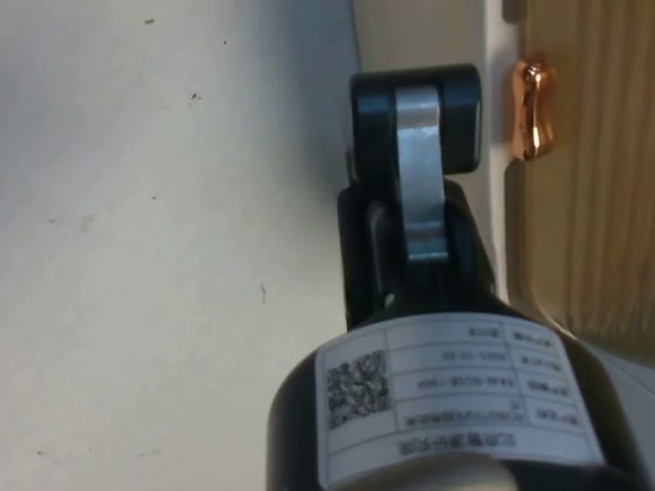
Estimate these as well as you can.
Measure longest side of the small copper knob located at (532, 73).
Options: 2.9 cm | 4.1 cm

4.1 cm

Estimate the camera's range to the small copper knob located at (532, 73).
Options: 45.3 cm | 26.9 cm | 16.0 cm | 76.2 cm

26.9 cm

